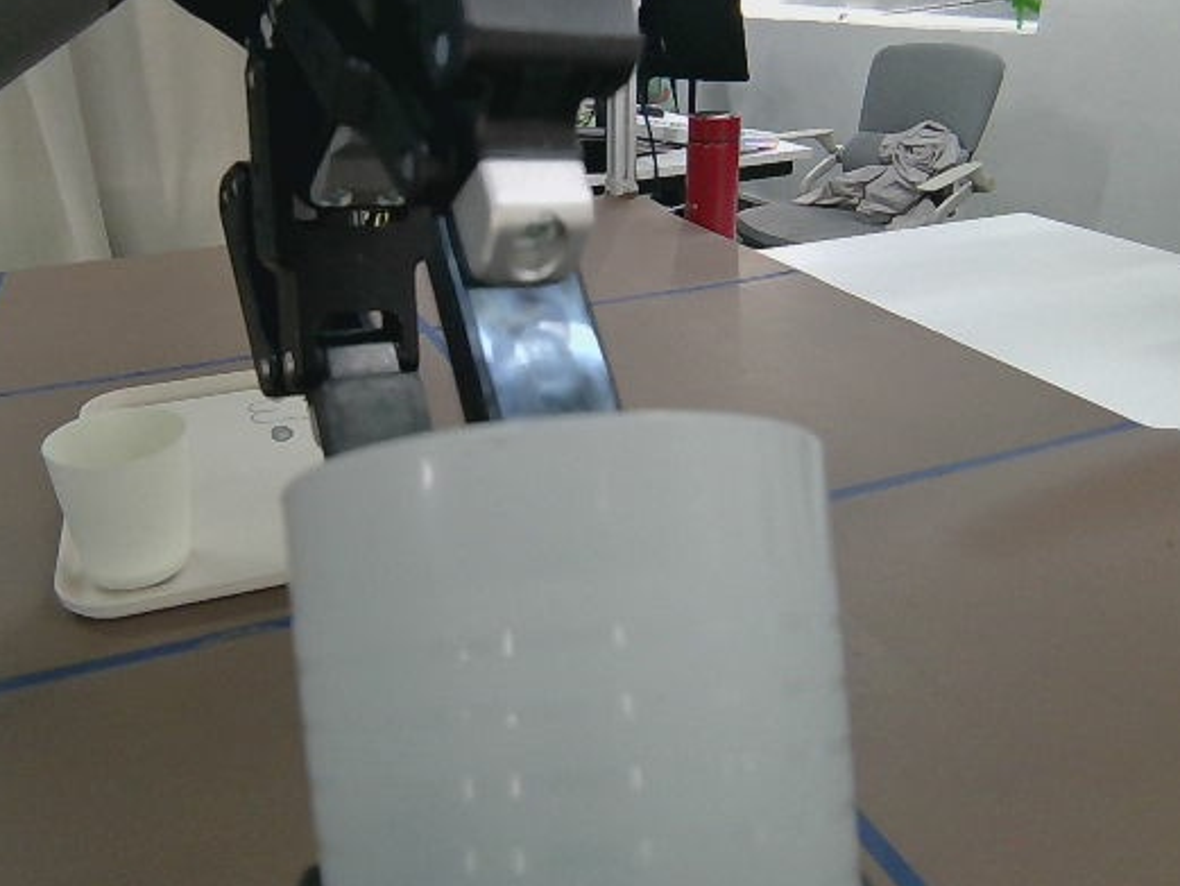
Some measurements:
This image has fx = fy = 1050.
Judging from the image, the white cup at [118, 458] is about 10.1 cm long.
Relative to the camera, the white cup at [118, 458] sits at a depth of 59.3 cm.
